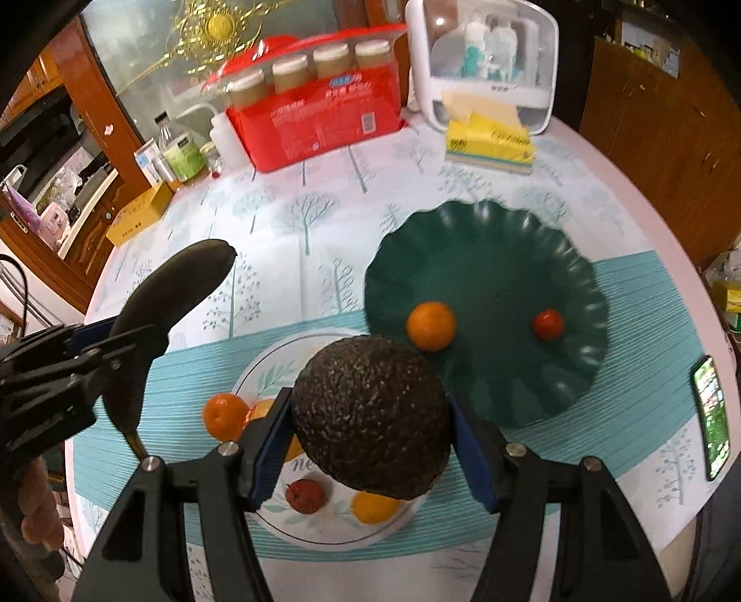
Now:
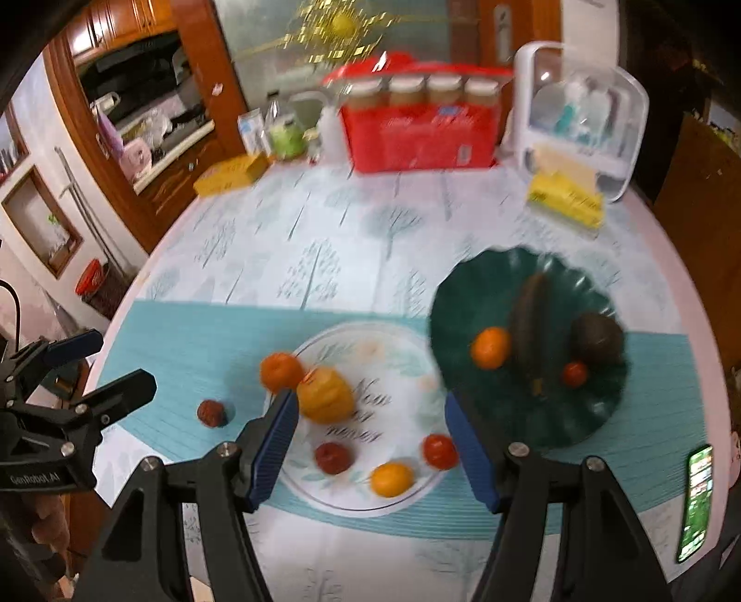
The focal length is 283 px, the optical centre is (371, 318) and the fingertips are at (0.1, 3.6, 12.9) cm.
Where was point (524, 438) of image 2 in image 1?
[512, 420]
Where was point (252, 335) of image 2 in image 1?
[188, 382]
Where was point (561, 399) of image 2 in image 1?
[540, 361]
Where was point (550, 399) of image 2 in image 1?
[529, 363]
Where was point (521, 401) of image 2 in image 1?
[496, 375]
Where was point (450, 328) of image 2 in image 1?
[391, 311]
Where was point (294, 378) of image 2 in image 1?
[238, 420]
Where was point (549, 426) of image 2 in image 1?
[535, 395]
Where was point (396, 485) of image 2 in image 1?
[383, 507]
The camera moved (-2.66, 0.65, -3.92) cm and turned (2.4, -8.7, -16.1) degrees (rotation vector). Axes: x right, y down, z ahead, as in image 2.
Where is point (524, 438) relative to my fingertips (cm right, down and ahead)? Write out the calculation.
Same point in image 1: (512, 420)
Lens distortion: too large to triangulate
Depth ~ 20.3 cm
Right of the camera ~ 13.2 cm
Down from the camera ~ 10.4 cm
From the fingertips = (right, down, depth) - fingertips = (13.2, 10.4, 20.3) - (0.1, 3.6, 12.9) = (13.1, 6.8, 7.4) cm
Would the fingertips close on that exact spot? no
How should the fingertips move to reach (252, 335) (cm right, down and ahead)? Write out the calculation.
Same point in image 1: (188, 382)
Lens distortion: too large to triangulate
Depth ~ 33.0 cm
Right of the camera ~ -14.9 cm
Down from the camera ~ 2.2 cm
From the fingertips = (right, down, depth) - fingertips = (-14.9, 2.2, 33.0) - (0.1, 3.6, 12.9) = (-15.0, -1.4, 20.1) cm
Would the fingertips close on that exact spot? no
